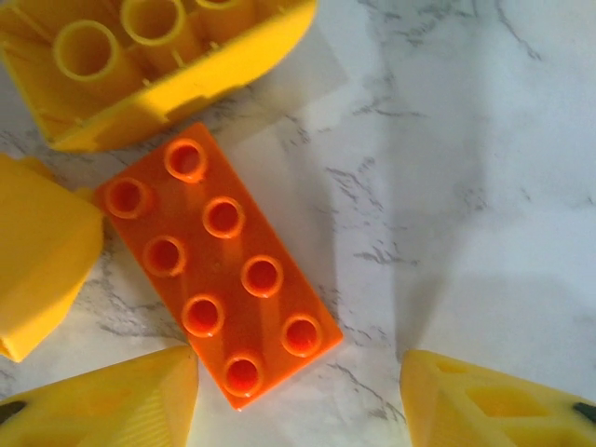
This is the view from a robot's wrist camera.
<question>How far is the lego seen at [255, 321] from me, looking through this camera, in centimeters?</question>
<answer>about 8.5 centimeters</answer>
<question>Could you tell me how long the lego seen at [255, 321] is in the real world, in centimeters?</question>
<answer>about 6.1 centimeters</answer>
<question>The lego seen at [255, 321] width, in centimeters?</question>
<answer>about 3.0 centimeters</answer>
